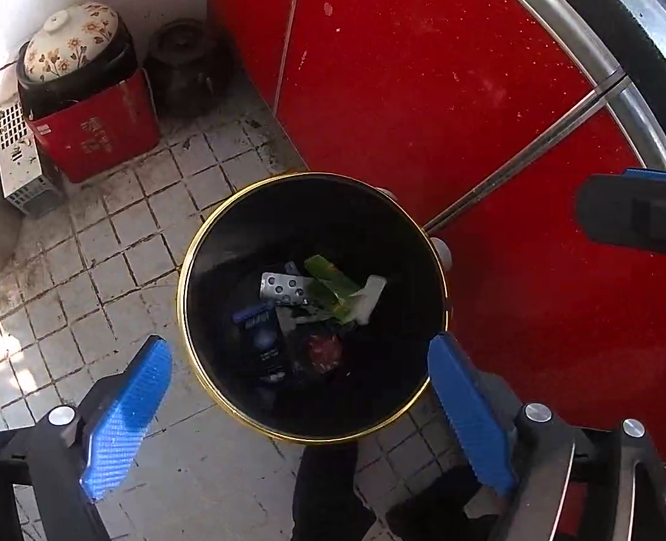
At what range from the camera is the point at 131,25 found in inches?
26.87

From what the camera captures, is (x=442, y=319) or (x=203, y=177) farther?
(x=203, y=177)

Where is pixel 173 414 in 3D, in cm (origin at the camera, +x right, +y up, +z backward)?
(-33.6, -32.0, -71.4)

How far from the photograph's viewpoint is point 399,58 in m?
0.37

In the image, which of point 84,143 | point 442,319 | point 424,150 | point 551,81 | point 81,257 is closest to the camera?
point 551,81

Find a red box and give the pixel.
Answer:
(82, 106)

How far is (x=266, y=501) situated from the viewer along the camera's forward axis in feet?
2.34

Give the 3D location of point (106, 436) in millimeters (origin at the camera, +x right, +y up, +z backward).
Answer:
(-50, -39, -67)

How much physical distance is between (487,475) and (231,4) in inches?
35.19

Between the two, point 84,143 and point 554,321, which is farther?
point 84,143

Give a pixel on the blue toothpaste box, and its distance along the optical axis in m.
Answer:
(262, 338), 0.517 m

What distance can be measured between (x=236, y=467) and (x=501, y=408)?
795 millimetres

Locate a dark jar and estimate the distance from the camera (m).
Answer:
(189, 64), 0.696 m

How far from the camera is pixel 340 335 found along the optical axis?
21.34 inches

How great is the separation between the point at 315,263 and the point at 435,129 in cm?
23.4

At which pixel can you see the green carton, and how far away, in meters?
(332, 283), 0.501 meters

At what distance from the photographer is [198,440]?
714mm

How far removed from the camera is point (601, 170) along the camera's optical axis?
237mm

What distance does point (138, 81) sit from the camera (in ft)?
2.02

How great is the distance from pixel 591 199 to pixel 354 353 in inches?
18.53

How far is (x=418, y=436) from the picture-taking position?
2.686ft

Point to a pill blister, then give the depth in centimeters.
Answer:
[286,289], 51.5 centimeters
